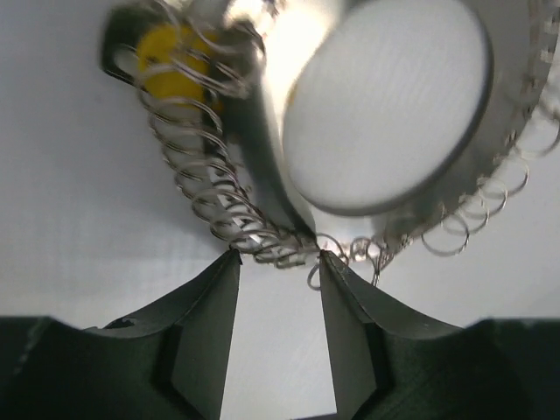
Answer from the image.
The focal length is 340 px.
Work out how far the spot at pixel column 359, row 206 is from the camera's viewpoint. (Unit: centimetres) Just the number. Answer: 15.3
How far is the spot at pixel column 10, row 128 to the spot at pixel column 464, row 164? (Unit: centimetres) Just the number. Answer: 16.9
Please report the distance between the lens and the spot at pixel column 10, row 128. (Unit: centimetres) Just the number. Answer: 9.5
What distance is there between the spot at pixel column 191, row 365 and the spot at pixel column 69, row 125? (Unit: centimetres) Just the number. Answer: 7.8
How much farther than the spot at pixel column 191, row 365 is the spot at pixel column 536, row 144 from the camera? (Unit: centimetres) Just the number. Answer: 9.1
